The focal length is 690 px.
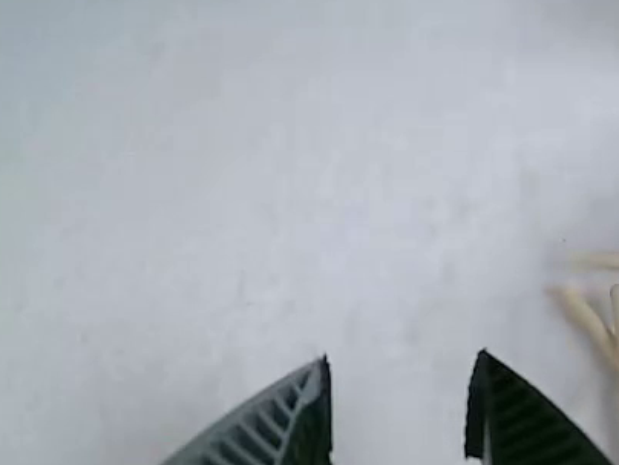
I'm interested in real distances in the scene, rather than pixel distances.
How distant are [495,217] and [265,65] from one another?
0.14 m

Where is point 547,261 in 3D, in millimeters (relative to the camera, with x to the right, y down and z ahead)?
(75, 9, 212)

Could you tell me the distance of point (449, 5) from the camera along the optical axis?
0.30 metres

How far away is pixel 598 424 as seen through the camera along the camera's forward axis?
0.590ft

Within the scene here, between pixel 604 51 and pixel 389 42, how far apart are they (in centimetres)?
8.8

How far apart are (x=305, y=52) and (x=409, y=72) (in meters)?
0.05

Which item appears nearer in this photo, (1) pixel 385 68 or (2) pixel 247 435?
(2) pixel 247 435

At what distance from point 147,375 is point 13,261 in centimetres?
8.9

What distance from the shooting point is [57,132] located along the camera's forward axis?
12.90 inches

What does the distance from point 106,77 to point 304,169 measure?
131mm

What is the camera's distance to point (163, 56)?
34.0 centimetres

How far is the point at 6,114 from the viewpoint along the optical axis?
349mm

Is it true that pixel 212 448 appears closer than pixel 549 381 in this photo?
Yes

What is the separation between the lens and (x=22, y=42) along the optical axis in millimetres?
385

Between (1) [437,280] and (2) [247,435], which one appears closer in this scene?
(2) [247,435]

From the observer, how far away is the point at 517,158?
0.784 ft

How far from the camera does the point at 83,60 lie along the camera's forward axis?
0.36 meters

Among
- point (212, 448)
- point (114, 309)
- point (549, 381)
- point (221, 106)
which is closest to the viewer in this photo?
point (212, 448)

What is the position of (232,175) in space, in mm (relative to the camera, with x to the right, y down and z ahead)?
(-30, -22, 277)

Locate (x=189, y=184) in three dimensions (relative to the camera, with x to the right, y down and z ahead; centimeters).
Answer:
(-4.8, -1.9, 28.2)

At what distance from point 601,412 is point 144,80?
247 millimetres

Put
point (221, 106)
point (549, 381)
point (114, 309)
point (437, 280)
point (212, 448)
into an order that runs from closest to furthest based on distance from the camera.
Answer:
1. point (212, 448)
2. point (549, 381)
3. point (437, 280)
4. point (114, 309)
5. point (221, 106)

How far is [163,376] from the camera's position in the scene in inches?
9.10
